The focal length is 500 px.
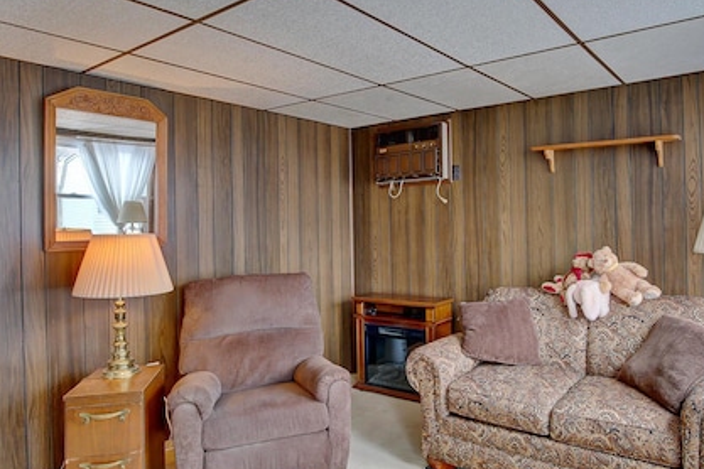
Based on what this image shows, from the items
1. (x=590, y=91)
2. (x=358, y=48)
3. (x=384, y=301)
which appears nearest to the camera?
(x=358, y=48)

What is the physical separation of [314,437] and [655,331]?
1.93 m

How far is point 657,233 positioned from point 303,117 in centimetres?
282

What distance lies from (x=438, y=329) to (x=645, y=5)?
2651 millimetres

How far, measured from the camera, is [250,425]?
8.55 ft

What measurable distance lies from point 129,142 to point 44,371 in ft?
4.55

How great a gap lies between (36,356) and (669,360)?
10.9 ft

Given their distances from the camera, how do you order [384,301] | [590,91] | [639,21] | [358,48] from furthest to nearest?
[384,301] → [590,91] → [358,48] → [639,21]

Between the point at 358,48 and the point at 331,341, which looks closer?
the point at 358,48

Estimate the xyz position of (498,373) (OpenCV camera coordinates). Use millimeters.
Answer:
(852, 800, 2769)

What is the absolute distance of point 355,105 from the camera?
372cm

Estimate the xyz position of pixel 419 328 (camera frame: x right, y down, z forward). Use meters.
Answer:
(0.55, 0.74, 3.88)

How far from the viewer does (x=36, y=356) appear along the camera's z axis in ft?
9.72

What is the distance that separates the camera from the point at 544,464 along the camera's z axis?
2329 mm

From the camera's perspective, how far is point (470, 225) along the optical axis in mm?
3892

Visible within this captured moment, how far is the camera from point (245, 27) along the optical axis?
2.31 metres

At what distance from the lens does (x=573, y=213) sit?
10.9 feet

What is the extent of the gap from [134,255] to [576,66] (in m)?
2.64

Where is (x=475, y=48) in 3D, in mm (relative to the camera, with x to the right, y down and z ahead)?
(635, -951, 2457)

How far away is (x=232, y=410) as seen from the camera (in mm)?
2679

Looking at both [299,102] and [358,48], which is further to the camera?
[299,102]

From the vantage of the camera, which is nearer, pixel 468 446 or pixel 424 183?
pixel 468 446

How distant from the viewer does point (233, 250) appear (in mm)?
3823
